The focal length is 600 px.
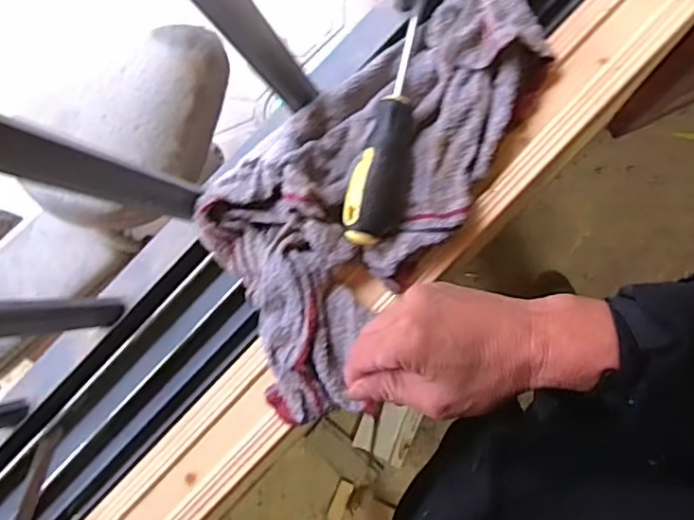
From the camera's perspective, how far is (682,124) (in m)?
1.33

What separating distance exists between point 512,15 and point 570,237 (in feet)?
3.36

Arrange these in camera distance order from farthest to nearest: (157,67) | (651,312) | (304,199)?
(157,67) > (304,199) > (651,312)

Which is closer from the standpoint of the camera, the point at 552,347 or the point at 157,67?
the point at 552,347

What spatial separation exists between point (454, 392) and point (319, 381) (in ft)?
0.40

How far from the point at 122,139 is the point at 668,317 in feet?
2.05

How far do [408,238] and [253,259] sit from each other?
0.11 metres

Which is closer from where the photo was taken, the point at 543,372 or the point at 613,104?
the point at 543,372

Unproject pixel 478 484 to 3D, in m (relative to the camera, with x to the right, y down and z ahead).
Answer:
(0.086, 0.146, 0.386)

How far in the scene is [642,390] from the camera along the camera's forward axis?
321mm

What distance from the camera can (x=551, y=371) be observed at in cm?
33.5

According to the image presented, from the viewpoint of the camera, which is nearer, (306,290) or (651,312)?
(651,312)

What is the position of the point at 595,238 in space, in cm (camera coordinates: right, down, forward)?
(57.2, -4.9, 134.2)

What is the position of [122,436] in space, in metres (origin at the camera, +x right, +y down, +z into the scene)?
(-0.177, 0.140, 0.493)

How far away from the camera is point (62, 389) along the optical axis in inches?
19.21

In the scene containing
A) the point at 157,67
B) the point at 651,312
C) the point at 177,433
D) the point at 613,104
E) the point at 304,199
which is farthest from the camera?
the point at 613,104

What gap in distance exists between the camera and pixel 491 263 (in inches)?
53.67

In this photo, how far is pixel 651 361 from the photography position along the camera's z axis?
31.6cm

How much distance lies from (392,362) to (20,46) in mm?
2426

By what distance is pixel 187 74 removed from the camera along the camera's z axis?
73.1 centimetres

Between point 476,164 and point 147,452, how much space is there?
34.0 cm

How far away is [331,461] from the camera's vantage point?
4.697 ft

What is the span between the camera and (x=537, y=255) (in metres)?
1.36
